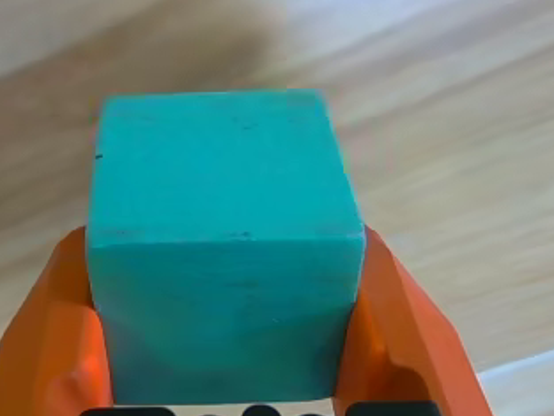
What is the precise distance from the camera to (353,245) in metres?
0.104

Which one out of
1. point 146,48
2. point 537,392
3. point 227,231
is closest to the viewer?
point 227,231

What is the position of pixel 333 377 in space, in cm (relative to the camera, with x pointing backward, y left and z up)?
(-12.2, -0.9, -2.9)

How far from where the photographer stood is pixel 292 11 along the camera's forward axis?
0.481 ft

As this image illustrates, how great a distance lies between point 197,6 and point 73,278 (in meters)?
0.063

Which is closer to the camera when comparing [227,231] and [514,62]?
[227,231]

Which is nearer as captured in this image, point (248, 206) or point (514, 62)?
point (248, 206)

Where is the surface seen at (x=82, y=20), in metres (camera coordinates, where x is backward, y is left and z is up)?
(-0.140, 0.040, 0.039)

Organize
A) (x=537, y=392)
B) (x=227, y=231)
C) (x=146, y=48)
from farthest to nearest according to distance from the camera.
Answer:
(x=537, y=392)
(x=146, y=48)
(x=227, y=231)

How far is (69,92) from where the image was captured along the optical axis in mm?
148

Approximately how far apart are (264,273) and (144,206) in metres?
0.021

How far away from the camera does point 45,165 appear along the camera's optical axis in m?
0.157

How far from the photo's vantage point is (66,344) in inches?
3.89

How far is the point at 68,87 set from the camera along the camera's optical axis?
0.147 m

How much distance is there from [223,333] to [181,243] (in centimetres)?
2.0

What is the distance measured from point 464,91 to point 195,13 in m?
0.063

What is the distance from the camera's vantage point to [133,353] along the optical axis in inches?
4.43

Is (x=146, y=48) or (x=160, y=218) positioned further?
(x=146, y=48)

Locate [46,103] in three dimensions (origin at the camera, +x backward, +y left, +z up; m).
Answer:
(-0.148, 0.051, 0.023)

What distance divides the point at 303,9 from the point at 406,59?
0.026m

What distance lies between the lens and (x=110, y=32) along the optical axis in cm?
14.2

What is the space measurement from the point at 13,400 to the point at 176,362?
3.1 cm

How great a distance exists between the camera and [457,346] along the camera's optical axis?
108 millimetres
